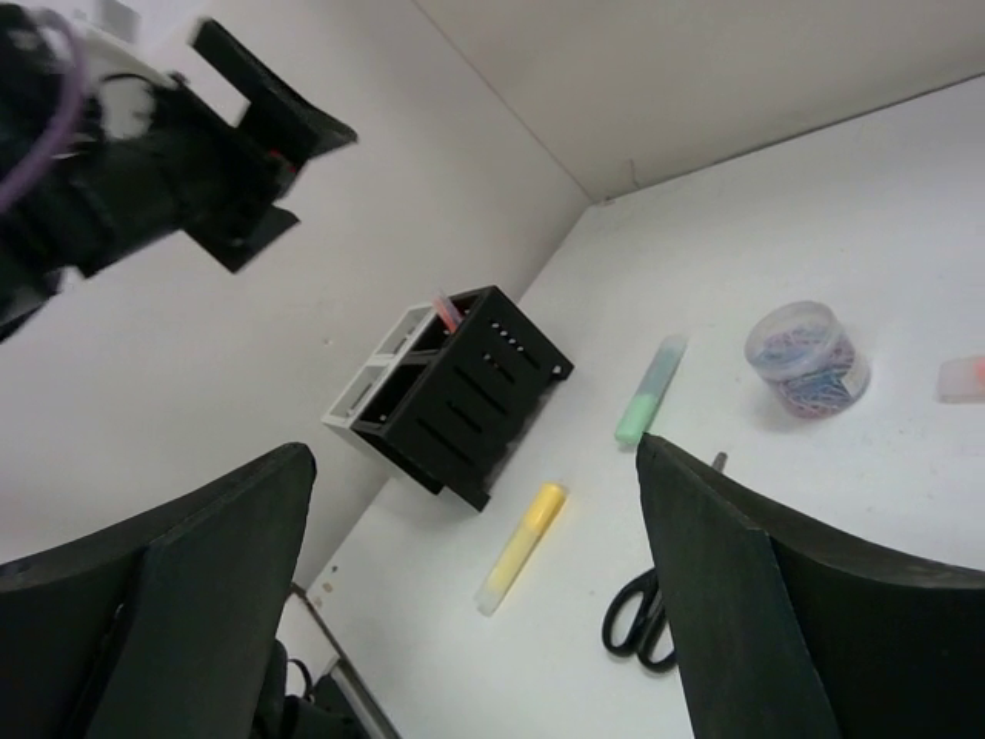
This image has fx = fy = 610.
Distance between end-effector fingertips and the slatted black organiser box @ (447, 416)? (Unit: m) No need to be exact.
0.43 metres
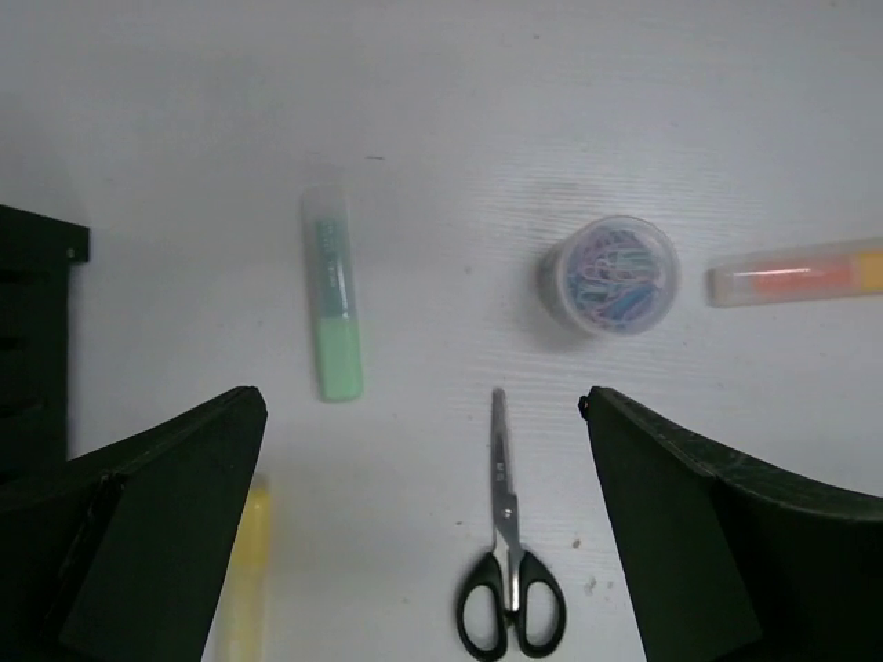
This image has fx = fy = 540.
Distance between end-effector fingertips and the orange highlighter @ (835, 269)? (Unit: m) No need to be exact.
0.27 metres
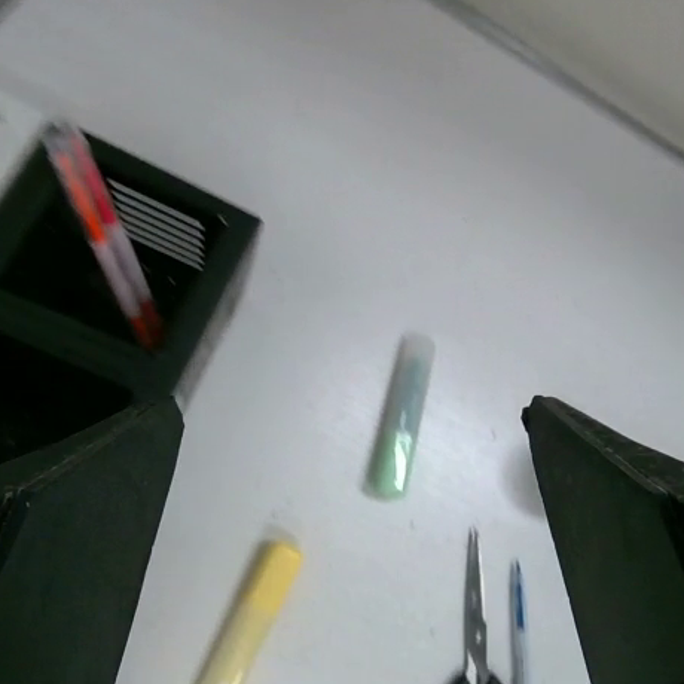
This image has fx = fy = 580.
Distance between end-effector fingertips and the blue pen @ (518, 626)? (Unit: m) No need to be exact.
0.34 metres
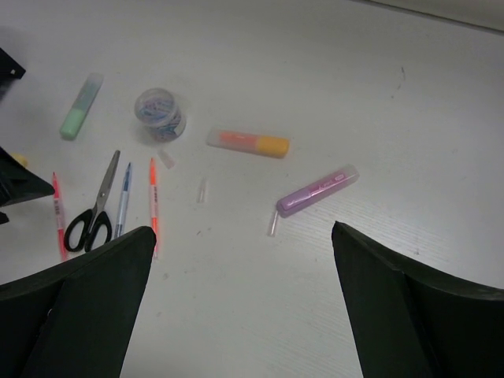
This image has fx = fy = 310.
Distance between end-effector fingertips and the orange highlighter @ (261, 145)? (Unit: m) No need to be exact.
0.30 metres
